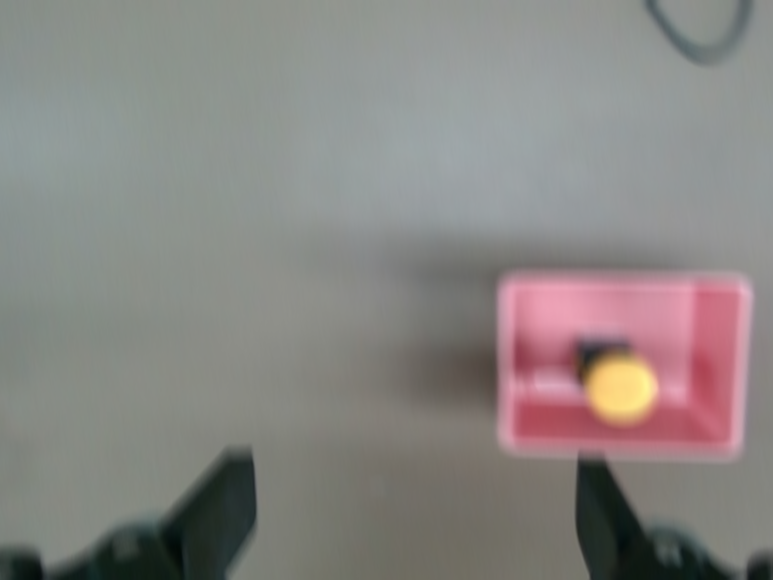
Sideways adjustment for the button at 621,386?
right 109 mm
